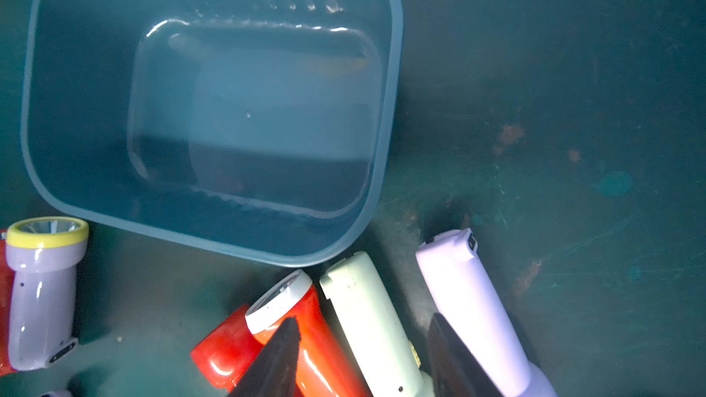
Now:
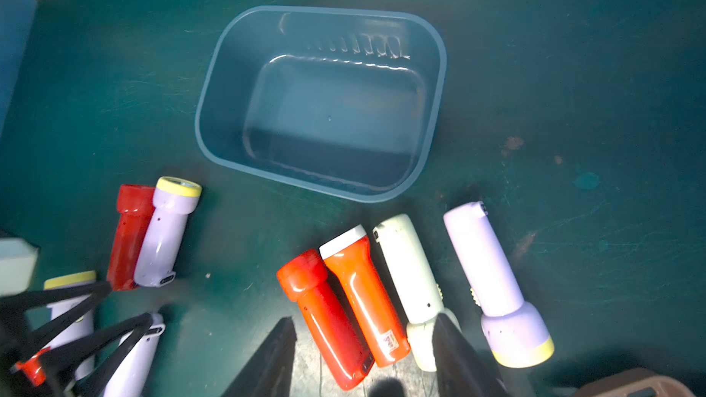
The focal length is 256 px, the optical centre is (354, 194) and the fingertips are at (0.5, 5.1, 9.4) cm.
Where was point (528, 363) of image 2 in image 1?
out of view
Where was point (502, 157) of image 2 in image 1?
[495, 156]
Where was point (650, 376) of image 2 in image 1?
out of view
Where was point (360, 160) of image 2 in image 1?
[297, 174]
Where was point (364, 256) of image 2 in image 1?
[309, 318]
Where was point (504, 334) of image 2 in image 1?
out of view
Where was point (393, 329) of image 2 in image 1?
out of view
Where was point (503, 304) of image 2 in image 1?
[506, 387]
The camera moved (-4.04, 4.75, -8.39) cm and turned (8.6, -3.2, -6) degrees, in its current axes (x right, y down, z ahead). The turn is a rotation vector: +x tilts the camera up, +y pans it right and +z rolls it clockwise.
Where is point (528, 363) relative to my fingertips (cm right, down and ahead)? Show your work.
In image 1: out of view, so can't triangulate
Depth ≈ 19.1 cm
Right of the camera ≈ 13.0 cm
Down from the camera ≈ 11.8 cm
Offset = (right, down, depth) − fingertips = (13.0, 11.8, 19.1) − (0.5, 5.1, 9.4) = (12.5, 6.7, 9.7) cm
Between the fingers? no
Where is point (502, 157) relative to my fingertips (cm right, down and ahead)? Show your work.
In image 1: (495, 156)
Lens distortion: small
Corrected for the turn = (495, 156) rotated by (-8.6, 3.2, 6) degrees = (514, 210)
Parallax in y = 210 − 157 = 53 px
Pixels from centre = 210 − 194 = 16 px
Depth = (focal length × move down − pixels from centre × move ahead) / parallax = (256 × 4.75 − 16 × (-8.39)) / 53 = (1216 − (-134.24)) / 53 = 1350.24 / 53 = 25.5 cm
Right of the camera ≈ 14.8 cm
Down from the camera ≈ -3.5 cm
Offset = (right, down, depth) − fingertips = (14.8, -3.5, 25.5) − (0.5, 5.1, 9.4) = (14.3, -8.6, 16.1) cm
Between the fingers? no
